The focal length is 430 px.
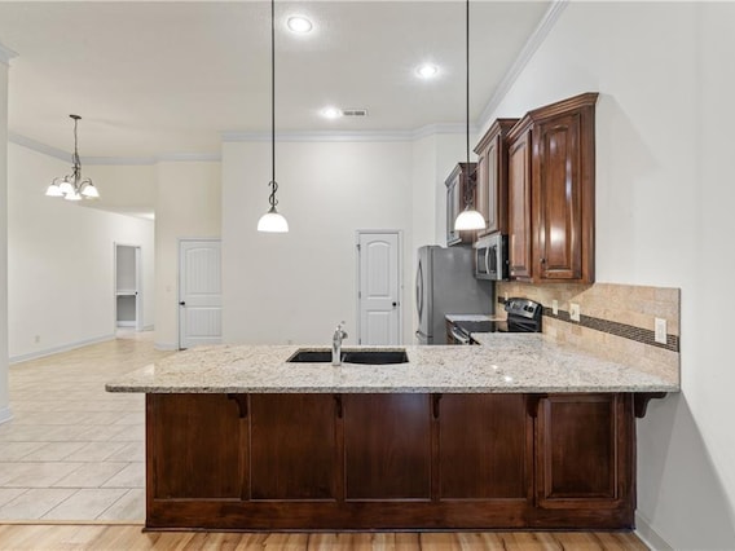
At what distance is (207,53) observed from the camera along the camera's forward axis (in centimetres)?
384

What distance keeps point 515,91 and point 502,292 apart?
1940 mm

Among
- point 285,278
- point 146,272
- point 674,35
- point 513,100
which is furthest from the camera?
point 146,272

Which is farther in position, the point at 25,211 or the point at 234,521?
the point at 25,211

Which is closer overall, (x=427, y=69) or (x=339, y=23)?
(x=339, y=23)

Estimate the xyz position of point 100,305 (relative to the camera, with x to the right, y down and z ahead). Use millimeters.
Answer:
(-4977, 566, 8281)

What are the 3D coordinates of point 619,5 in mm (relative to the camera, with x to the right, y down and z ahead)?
(1349, -1446, 2284)

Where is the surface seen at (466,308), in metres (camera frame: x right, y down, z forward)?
(1.04, 0.34, 4.50)

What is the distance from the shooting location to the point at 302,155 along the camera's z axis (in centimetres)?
591

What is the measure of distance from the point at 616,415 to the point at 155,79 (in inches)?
189

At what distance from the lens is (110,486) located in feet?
9.05

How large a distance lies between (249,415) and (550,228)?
2.05 metres

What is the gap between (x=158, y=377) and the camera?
83.3 inches

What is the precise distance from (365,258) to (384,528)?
13.2 ft

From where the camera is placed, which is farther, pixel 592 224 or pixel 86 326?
pixel 86 326

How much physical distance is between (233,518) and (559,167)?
267 centimetres

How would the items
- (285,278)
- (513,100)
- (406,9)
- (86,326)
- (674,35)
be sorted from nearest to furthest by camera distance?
1. (674,35)
2. (406,9)
3. (513,100)
4. (285,278)
5. (86,326)

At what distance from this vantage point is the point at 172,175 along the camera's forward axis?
7077 mm

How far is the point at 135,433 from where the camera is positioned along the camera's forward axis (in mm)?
3619

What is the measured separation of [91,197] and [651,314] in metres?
6.41

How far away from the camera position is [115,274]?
875cm

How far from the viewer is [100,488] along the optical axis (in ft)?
9.00

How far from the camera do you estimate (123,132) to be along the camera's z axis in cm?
603
